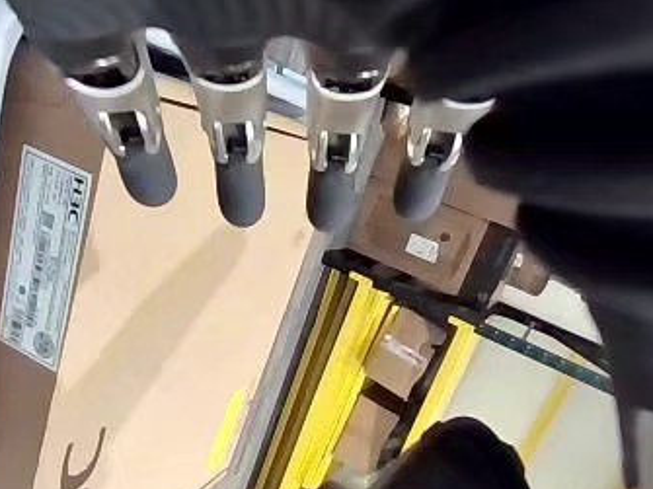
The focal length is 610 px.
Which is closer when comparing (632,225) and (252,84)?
(632,225)

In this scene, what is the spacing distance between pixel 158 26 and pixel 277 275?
0.479 metres

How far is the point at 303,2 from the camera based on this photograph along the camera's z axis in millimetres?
77

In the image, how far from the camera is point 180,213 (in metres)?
0.389

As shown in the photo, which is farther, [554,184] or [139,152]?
[139,152]

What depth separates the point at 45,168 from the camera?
1.067ft

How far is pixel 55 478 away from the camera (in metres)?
0.369

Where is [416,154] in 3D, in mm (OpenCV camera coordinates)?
(21, -21, 155)

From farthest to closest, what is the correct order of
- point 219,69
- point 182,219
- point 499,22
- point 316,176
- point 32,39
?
point 182,219, point 316,176, point 219,69, point 32,39, point 499,22

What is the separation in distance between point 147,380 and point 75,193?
0.156 metres

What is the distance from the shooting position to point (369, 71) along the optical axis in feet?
0.407

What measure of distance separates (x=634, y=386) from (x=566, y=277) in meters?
0.018

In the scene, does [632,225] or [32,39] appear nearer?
[632,225]

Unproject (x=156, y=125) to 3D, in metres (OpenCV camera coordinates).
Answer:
(-0.038, -0.026, 0.142)

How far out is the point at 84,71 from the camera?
110 millimetres

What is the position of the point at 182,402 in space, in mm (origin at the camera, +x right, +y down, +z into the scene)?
(-118, 128, 480)

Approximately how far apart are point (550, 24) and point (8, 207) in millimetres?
333

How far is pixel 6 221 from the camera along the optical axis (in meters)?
0.333

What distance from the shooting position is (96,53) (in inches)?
4.10

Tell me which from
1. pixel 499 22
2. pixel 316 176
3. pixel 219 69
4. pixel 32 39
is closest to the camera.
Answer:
pixel 499 22

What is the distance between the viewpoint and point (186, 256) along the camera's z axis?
411 millimetres

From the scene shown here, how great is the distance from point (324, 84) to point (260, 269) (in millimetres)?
392

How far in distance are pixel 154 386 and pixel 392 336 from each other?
1572 millimetres
